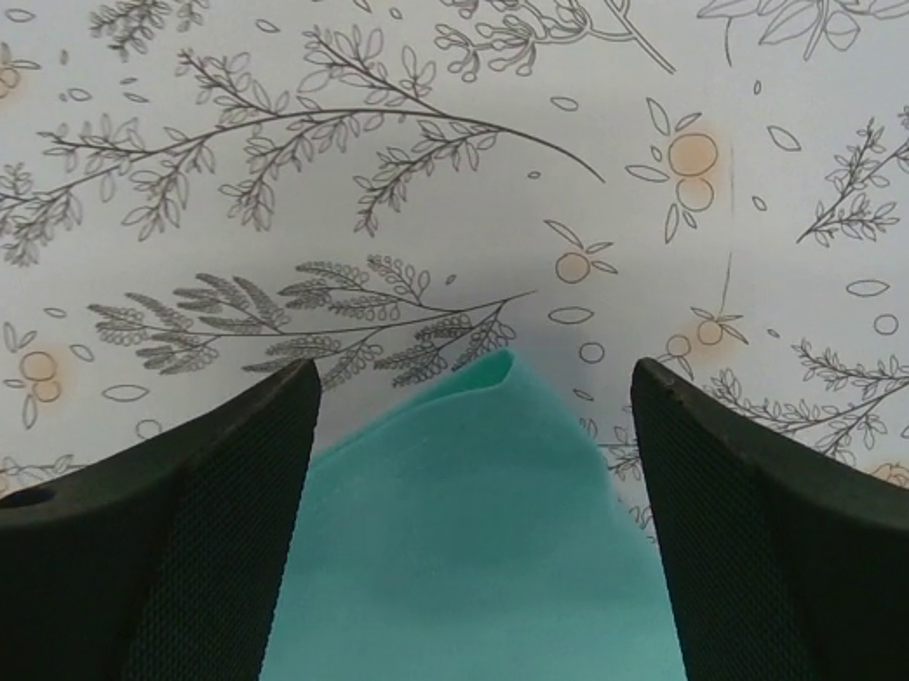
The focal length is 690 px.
[request] you're the gripper. is the teal cloth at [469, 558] less than 14 centimetres from your fingertips?
(1) No (2) Yes
[reply] (2)
